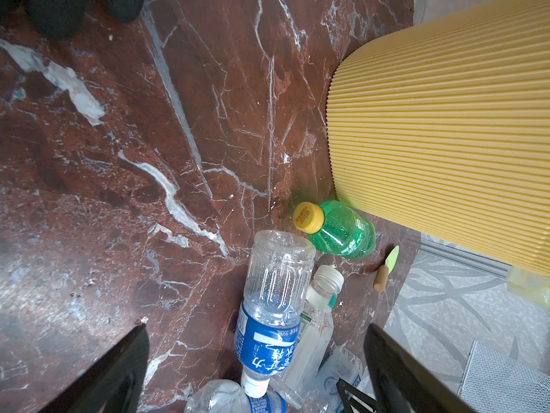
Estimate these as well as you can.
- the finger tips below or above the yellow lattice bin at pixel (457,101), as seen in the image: below
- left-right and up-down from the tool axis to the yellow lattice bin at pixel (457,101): 6.6 inches right, 2.9 inches up
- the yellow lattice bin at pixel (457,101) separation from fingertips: 9.1 inches
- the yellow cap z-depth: 9.6 inches
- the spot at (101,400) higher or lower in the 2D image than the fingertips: lower
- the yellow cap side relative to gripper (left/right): right
